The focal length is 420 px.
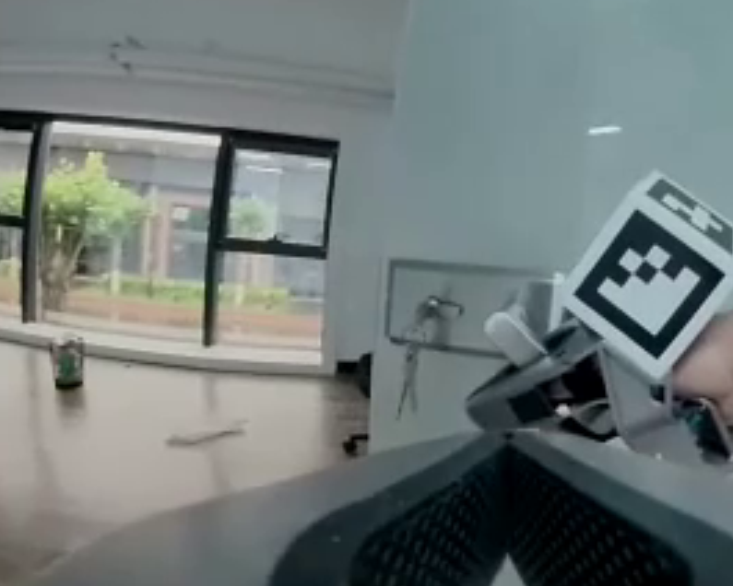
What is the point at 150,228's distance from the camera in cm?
351.2

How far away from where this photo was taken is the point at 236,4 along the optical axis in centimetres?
281.1

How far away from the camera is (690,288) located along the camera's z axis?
0.145m

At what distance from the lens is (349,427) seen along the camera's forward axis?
8.201 ft

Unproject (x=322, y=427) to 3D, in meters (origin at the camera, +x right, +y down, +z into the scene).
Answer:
(-0.270, 0.772, 2.489)

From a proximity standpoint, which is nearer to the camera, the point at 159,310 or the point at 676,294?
the point at 676,294

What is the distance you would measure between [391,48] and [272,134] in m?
1.156

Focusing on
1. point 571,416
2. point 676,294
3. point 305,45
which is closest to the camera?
point 676,294

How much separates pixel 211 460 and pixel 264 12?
295.7cm

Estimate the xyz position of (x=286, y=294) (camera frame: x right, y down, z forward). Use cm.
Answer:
(-66.1, 1.7, 358.5)

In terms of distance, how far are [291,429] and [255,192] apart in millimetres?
1924

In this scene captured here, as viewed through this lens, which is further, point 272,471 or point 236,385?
point 236,385

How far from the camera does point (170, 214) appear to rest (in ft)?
11.443

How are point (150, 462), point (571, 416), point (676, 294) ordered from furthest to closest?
1. point (150, 462)
2. point (571, 416)
3. point (676, 294)

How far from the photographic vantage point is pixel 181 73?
2703 millimetres

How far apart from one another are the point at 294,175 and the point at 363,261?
913 mm

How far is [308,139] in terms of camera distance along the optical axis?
3.270 metres

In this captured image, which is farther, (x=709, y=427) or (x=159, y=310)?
(x=159, y=310)

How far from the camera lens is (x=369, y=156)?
3.171m

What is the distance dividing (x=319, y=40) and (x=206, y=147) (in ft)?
4.183

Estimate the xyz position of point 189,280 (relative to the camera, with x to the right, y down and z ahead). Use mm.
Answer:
(-1474, -77, 3577)

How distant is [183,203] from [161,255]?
0.472 metres

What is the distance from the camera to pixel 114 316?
3.632m
